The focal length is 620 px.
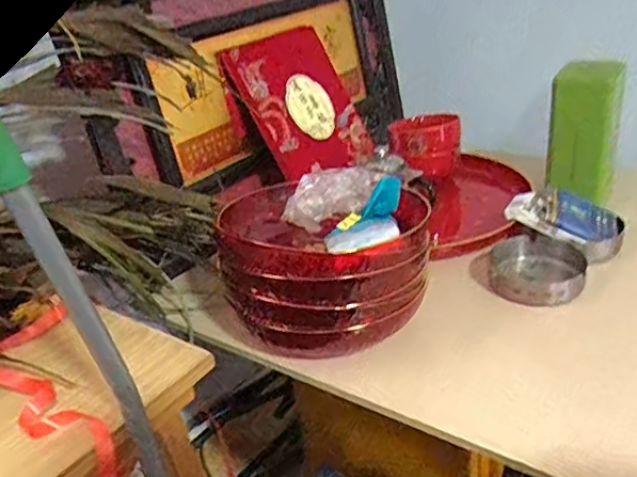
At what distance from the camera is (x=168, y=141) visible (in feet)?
2.384

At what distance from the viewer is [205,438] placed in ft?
3.593

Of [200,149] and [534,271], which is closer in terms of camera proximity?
[534,271]

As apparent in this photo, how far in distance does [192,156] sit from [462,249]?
1.146ft

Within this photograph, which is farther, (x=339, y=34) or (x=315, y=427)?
(x=339, y=34)

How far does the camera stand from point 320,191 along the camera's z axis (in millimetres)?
647

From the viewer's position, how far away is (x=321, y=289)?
53.4 centimetres

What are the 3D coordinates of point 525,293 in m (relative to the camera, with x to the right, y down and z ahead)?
(0.209, 0.056, 0.629)

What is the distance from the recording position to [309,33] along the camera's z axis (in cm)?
88.4

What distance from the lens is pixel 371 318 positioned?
557mm

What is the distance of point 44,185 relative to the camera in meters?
0.809

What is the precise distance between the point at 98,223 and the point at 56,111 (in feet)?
0.445

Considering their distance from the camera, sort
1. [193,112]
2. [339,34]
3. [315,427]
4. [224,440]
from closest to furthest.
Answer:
[193,112] < [315,427] < [339,34] < [224,440]

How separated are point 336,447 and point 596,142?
0.554 meters

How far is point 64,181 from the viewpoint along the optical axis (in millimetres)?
811

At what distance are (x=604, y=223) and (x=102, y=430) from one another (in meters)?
0.555

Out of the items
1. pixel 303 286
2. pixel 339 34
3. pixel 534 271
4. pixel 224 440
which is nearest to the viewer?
pixel 303 286

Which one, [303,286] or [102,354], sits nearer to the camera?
[102,354]

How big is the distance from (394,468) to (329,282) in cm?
40.7

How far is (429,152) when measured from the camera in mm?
881

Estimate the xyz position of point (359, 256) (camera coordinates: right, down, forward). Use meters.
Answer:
(0.034, 0.015, 0.525)

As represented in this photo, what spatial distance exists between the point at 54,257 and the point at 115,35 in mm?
326

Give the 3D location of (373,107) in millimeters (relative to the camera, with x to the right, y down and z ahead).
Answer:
(95, -226, 1069)
